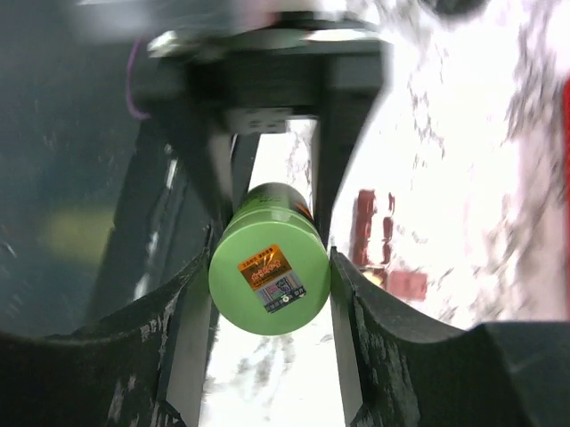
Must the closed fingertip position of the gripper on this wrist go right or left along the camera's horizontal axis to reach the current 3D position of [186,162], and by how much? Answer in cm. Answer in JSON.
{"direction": "left", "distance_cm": 3.9}

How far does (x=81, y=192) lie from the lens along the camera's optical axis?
459 mm

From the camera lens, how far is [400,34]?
1.470ft

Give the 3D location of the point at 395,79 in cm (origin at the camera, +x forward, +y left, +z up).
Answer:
(43.6, -13.6, 17.0)

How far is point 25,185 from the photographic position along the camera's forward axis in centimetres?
47.3

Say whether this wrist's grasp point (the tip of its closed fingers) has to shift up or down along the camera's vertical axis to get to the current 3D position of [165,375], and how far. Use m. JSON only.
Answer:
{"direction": "down", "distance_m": 0.018}

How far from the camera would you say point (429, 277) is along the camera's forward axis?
383mm

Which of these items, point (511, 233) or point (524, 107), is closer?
point (511, 233)

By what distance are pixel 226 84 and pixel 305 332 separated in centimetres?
31.0

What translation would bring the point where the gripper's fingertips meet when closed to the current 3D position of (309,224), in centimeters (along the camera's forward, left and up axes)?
(0.9, -1.6, 1.5)

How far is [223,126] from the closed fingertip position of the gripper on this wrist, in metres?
0.082

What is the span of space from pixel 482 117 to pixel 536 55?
0.344 ft

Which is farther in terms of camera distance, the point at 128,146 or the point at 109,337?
the point at 128,146

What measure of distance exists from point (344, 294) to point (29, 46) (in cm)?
64.5

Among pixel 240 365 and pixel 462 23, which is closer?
pixel 240 365

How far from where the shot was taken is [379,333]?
68 mm

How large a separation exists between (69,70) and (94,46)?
50mm

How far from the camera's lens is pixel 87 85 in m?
0.492

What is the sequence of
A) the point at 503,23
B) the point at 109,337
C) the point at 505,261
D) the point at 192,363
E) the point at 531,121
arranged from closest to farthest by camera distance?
the point at 109,337
the point at 192,363
the point at 505,261
the point at 531,121
the point at 503,23

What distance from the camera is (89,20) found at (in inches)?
20.33

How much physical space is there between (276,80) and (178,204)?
32.9 centimetres

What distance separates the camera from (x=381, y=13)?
458 mm

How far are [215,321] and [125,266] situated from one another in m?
0.134

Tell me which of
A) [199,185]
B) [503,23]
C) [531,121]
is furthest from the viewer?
[503,23]

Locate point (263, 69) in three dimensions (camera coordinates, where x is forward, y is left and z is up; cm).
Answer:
(13.2, 0.9, 5.5)

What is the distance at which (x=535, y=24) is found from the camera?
42.6 cm

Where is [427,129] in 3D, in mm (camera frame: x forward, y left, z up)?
(418, -168, 103)
